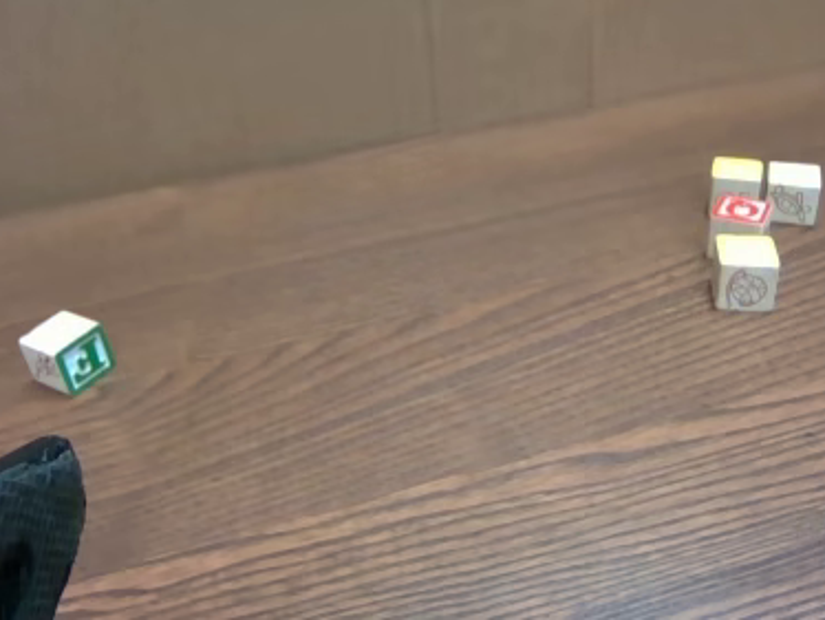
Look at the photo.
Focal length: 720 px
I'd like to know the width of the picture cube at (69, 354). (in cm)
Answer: about 4.0 cm
